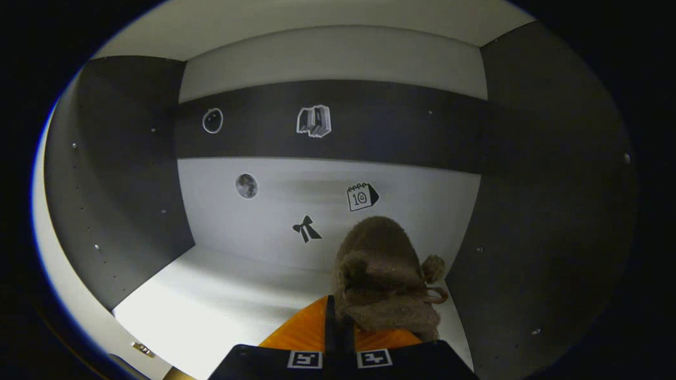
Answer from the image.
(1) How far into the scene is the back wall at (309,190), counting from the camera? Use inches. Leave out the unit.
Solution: 11.1
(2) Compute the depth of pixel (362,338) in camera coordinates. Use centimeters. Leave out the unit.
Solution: 7.5
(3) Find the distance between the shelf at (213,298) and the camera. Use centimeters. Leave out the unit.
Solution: 21.7
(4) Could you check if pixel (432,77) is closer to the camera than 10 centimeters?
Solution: No
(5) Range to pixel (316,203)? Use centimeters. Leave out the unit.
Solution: 28.7
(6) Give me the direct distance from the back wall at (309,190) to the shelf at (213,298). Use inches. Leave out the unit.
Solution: 9.4
